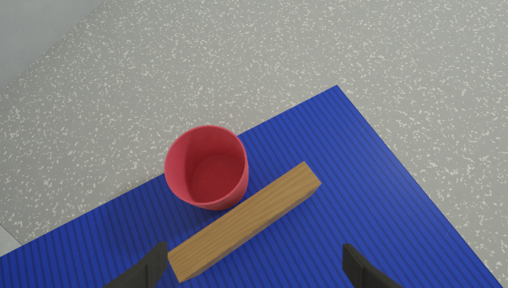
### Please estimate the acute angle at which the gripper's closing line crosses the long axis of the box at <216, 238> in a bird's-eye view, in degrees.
About 34 degrees.

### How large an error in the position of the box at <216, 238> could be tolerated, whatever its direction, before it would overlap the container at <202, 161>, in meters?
About 0.014m.

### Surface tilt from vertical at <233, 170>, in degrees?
About 90 degrees.

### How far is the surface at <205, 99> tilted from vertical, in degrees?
About 90 degrees.

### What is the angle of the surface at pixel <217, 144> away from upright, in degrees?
About 4 degrees.

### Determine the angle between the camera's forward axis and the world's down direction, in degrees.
About 22 degrees.

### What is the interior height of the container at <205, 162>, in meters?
About 0.106m.

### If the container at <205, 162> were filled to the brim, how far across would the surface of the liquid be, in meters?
About 0.112m.

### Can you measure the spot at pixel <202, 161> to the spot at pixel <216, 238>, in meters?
About 0.169m.

